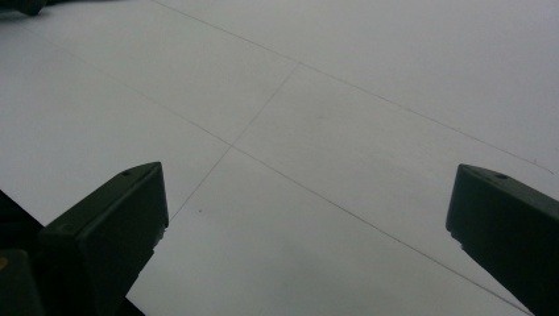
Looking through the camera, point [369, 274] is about 16.0cm away.
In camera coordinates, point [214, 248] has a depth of 17.0cm.
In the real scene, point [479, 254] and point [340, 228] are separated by 9.1cm, point to point.
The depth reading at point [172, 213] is 18.0cm.
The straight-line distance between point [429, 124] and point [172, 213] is 18.6cm.
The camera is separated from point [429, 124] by 20.4cm.
